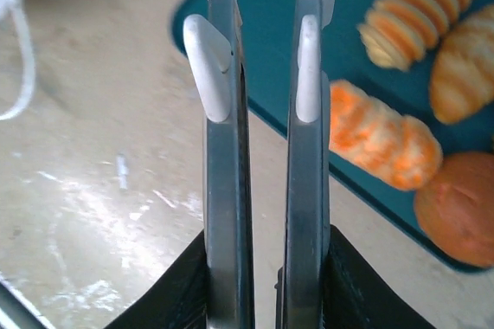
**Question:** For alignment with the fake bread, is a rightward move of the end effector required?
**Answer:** yes

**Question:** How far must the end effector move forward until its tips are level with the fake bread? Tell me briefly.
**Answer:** Approximately 16.9 cm.

